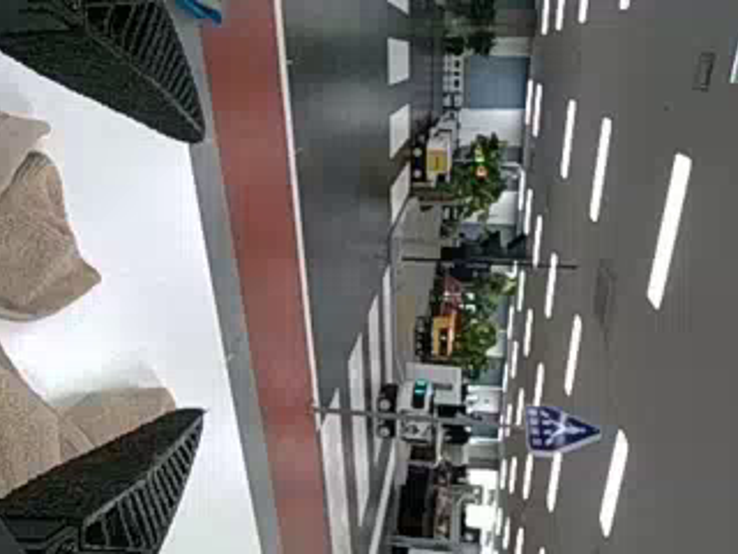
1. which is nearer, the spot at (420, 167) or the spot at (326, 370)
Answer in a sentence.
Pretty sure it's the spot at (326, 370).
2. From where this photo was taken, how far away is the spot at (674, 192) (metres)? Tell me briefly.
Around 3.70 m.
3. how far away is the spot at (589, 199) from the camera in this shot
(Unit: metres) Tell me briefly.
About 6.59 m from the camera.
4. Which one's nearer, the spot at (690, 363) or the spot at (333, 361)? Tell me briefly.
The spot at (690, 363), by the look of it.
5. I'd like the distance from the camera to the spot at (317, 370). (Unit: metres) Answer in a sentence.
Its depth is about 3.84 m.
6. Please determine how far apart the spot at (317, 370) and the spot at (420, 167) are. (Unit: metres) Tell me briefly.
6.07 m or so.
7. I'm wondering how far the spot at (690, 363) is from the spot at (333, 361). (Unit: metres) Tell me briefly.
About 2.75 m.
